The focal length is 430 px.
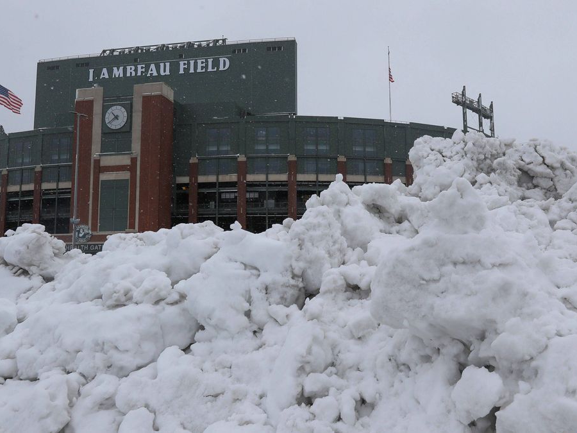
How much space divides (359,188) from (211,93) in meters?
41.0

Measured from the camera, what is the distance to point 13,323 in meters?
6.40

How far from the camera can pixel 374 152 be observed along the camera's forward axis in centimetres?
3999

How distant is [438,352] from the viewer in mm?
4102

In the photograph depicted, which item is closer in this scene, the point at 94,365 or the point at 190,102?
the point at 94,365

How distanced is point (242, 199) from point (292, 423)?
34408 millimetres

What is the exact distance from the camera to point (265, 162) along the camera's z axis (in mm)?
38612

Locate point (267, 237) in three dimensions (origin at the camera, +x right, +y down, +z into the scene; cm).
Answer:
(-34, 34, 707)

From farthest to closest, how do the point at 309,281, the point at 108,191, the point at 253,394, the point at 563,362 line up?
the point at 108,191, the point at 309,281, the point at 253,394, the point at 563,362

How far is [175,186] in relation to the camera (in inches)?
1556

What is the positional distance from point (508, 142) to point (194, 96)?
135 feet

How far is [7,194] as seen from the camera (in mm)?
42412

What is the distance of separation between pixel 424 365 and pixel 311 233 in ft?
8.82

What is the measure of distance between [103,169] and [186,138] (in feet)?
24.8

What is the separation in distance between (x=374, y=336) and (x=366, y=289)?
0.81 meters

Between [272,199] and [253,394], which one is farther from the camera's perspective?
[272,199]

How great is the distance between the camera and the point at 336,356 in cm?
466

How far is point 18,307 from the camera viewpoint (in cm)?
682

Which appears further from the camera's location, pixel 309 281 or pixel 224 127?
pixel 224 127

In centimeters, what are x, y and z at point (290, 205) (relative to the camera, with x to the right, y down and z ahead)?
(23, -96, 3779)

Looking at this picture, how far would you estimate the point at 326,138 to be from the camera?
3950 centimetres

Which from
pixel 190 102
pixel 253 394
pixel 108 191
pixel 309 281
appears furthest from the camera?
pixel 190 102

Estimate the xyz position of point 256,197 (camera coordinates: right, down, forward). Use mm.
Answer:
(-2859, -1717, 38449)
